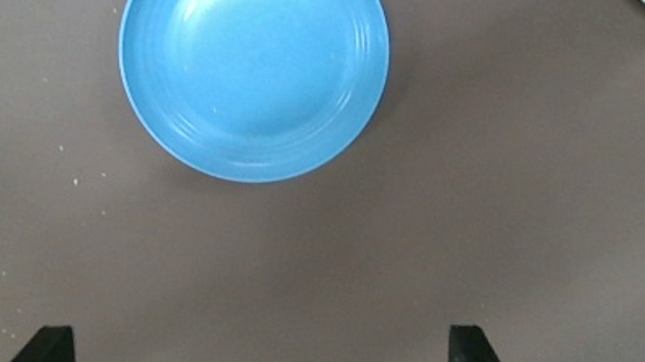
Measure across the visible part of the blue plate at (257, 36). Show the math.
True size: about 19.9 cm
Opposite edges: (120, 49), (387, 49)
Apparent size = 387 - 120 = 267 px
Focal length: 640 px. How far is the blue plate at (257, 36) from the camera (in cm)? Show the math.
Depth = focal length * true size / apparent size = 640 * 19.9 / 267 = 47.7 cm
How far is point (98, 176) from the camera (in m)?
0.51
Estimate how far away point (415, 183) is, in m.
0.53
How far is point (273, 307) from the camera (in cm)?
54.6
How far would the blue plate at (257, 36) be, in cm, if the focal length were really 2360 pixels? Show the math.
Depth = focal length * true size / apparent size = 2360 * 19.9 / 267 = 175.9 cm
